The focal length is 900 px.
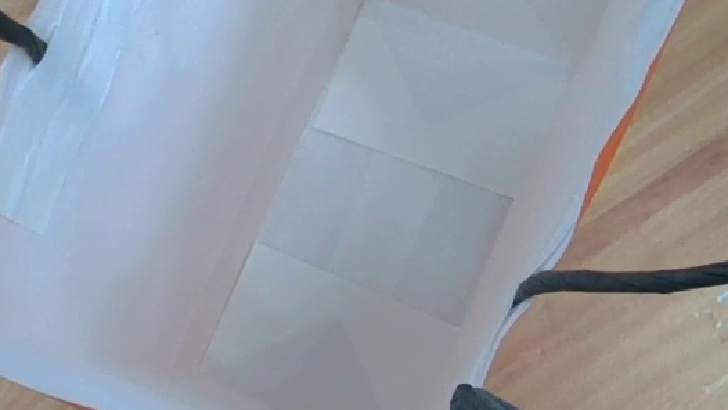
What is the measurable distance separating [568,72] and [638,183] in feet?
0.205

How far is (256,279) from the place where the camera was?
448 millimetres

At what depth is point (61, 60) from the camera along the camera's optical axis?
205 millimetres

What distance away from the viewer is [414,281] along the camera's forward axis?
1.460 feet

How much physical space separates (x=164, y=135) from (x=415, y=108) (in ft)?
0.701

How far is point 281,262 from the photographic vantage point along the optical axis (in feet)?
1.475

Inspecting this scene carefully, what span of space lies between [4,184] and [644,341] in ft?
1.069

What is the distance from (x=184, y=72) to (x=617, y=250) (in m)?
0.252

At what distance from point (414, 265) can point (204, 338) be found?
0.354 feet

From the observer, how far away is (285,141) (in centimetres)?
43.7

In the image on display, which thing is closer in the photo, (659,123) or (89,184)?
(89,184)

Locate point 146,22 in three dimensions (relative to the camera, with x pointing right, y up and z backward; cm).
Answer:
(-5.7, 4.7, -23.3)

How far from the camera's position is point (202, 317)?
0.404m

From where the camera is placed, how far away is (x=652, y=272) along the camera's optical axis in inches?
16.99

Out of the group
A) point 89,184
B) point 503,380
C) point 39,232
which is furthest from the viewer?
point 503,380

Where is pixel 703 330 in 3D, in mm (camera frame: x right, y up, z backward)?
(151, -58, -435)

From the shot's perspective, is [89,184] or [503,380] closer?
[89,184]

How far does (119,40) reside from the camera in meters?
0.223

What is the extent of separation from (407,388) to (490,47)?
0.172 metres

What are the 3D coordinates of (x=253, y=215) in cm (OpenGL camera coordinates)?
(-5.4, -0.5, -43.1)

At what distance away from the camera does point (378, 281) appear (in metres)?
0.445

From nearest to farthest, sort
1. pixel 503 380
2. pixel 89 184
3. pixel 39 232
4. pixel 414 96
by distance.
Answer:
pixel 39 232
pixel 89 184
pixel 503 380
pixel 414 96
